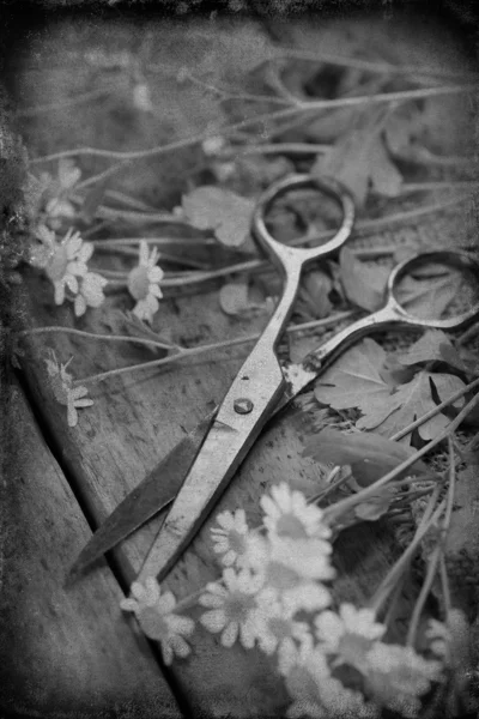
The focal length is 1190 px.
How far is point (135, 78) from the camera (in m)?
0.402
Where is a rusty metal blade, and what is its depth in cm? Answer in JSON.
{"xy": [144, 499], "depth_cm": 32.1}
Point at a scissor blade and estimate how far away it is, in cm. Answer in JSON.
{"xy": [219, 454], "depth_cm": 32.4}
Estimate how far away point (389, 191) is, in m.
0.389
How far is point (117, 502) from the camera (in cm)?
33.0
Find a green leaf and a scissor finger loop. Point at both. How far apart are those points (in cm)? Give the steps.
Green leaf: pixel (382, 397), depth ≈ 33.7 cm
Scissor finger loop: pixel (310, 251), depth ≈ 36.4 cm
Offset in the image plane ≈ 4.8 cm
Depth offset = 36.4 - 33.7 = 2.7 cm
Total distance = √(offset in the image plane² + depth offset²) = √(4.8² + 2.7²) = 5.5 cm
